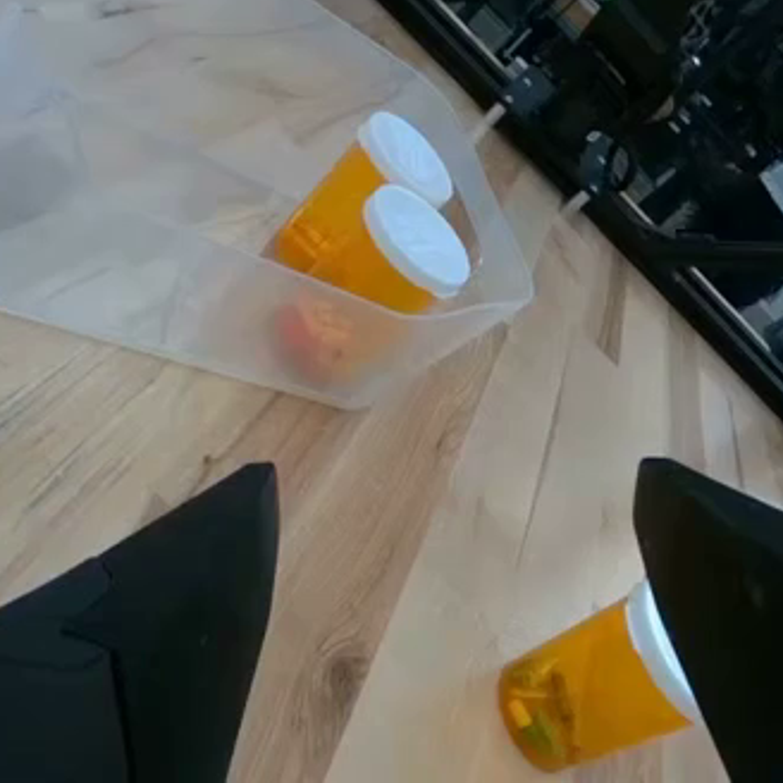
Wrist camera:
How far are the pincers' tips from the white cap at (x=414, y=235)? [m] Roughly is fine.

0.17 m

